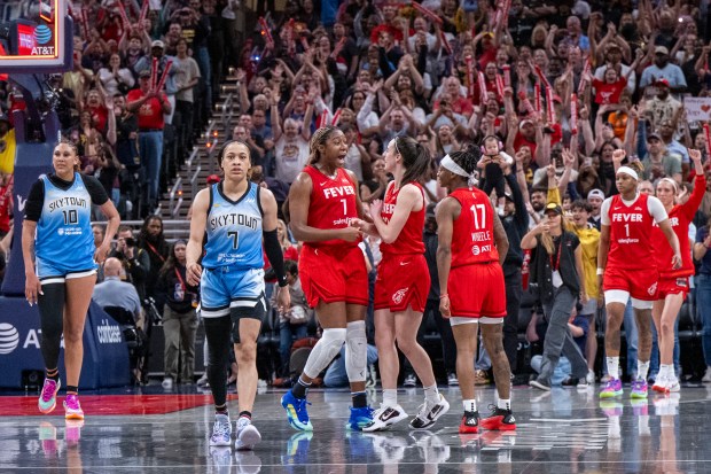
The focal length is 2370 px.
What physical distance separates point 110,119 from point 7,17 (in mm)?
10919

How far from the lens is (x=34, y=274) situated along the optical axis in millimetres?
19741

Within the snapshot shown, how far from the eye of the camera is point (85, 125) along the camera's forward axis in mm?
35402

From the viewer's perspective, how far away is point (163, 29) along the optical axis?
43005mm

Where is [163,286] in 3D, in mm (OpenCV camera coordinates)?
(-2503, 643, 30910)

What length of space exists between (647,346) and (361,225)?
7430mm

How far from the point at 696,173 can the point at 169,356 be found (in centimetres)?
832

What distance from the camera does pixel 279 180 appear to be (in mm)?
34022

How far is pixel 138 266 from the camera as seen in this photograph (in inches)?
1262

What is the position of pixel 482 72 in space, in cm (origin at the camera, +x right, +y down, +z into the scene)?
(202, -261, 3778)

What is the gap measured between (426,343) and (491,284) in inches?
477

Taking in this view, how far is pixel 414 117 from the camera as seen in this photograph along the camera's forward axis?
1413 inches

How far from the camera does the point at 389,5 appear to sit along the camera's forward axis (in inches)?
1676

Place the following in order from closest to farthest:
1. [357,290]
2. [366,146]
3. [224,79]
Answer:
[357,290], [366,146], [224,79]

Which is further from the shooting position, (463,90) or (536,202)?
(463,90)

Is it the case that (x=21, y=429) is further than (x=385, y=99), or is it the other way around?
(x=385, y=99)

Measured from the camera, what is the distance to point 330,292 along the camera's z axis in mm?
17217

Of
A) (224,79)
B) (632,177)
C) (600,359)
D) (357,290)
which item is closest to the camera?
(357,290)

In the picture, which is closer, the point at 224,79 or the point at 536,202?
the point at 536,202

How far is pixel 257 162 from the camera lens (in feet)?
116

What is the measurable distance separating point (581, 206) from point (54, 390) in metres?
9.93

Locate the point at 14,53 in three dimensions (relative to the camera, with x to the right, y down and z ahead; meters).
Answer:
(-3.42, -1.84, 23.75)

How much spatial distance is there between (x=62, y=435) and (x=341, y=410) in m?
4.74
